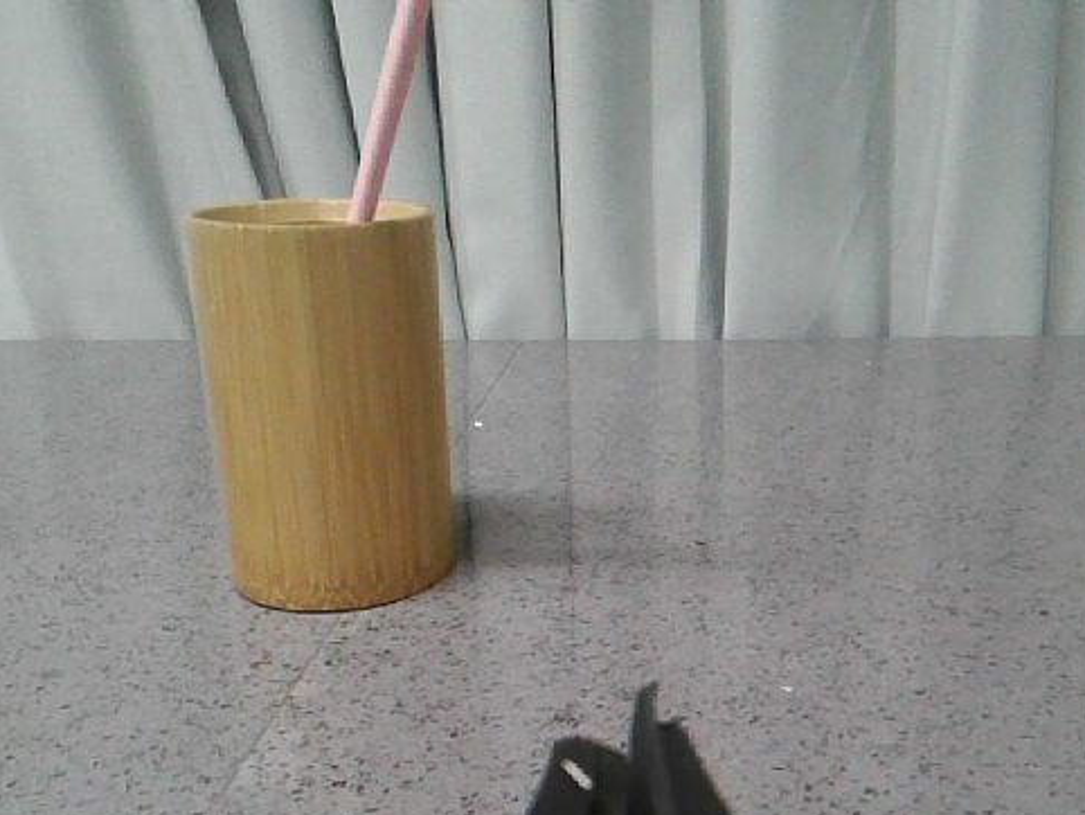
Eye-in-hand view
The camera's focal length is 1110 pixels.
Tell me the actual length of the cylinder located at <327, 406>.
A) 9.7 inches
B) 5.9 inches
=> B)
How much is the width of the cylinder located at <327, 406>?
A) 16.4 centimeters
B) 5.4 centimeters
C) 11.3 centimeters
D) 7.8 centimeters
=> D)
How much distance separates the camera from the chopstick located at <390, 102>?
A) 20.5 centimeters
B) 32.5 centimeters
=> B)
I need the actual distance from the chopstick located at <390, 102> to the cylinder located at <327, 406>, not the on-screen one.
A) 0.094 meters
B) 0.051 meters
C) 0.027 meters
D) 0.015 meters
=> A)
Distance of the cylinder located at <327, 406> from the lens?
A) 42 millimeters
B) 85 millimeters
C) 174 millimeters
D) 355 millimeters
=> D)
